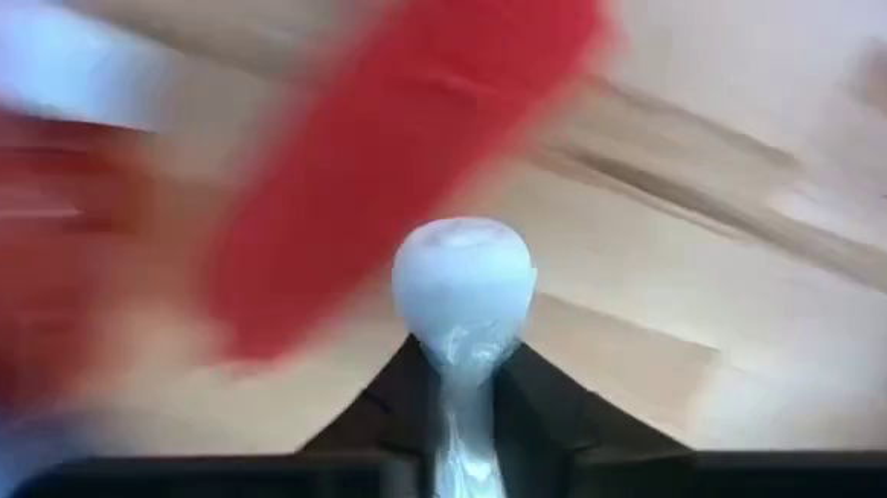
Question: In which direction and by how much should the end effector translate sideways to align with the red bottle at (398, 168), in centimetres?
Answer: 1.9 centimetres to the left, roughly.

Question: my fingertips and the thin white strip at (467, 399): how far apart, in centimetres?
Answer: About 1.6 centimetres straight-line.

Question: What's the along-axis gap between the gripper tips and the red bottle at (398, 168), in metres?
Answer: About 0.047 metres, forward only.

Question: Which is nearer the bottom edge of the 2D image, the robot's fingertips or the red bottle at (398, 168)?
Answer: The robot's fingertips are nearer the bottom of the 2D image than the red bottle at (398, 168).

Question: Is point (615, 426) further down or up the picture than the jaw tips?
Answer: Point (615, 426) is further down in the picture.

